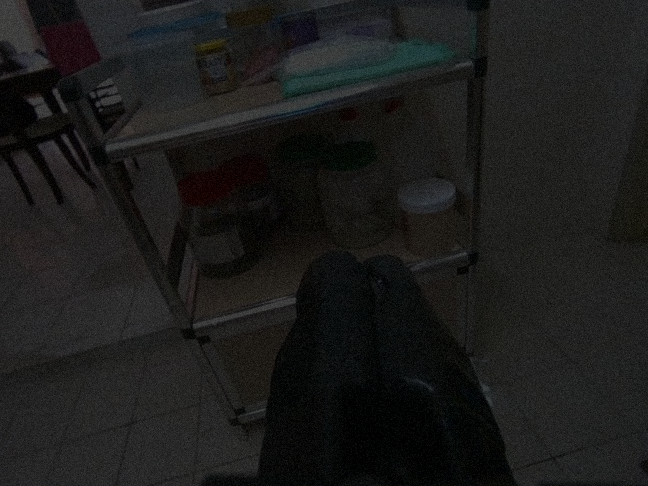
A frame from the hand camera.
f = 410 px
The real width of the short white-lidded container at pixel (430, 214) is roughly 9.5 cm.
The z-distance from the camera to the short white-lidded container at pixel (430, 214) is 74.2 cm.
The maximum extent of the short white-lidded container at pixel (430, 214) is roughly 14.9 cm.
